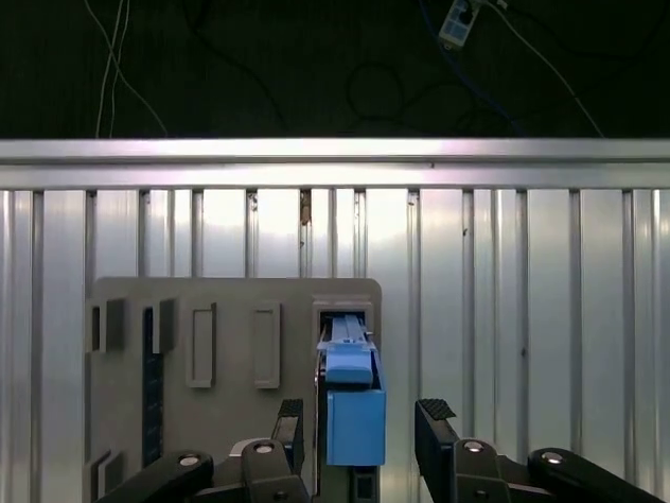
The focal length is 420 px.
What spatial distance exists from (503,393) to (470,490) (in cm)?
23.8

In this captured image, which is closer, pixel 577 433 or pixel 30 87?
pixel 577 433

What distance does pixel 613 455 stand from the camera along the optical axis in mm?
305

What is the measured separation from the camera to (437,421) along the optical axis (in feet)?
0.451

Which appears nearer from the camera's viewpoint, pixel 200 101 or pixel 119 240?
pixel 119 240

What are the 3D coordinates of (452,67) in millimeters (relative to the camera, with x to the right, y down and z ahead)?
(321, -504, 1150)

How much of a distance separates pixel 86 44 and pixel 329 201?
122.1 centimetres

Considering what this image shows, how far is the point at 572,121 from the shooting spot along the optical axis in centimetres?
115.1

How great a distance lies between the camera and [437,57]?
115.0 centimetres

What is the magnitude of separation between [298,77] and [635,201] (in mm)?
1000

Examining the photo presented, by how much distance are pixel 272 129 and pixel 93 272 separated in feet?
2.974

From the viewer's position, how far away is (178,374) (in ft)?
0.984

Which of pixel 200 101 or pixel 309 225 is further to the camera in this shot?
pixel 200 101

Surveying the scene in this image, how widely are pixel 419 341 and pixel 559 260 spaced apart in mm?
120

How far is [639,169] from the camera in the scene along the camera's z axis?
0.311 metres

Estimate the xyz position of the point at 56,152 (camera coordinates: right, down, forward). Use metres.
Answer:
(-0.208, -0.074, 0.311)

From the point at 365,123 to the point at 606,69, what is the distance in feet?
2.249

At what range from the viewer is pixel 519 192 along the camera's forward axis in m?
0.314

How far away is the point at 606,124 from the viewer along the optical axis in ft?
3.778

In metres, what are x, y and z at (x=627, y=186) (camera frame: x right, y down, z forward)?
(0.217, -0.049, 0.310)

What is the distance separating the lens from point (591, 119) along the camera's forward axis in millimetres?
1150
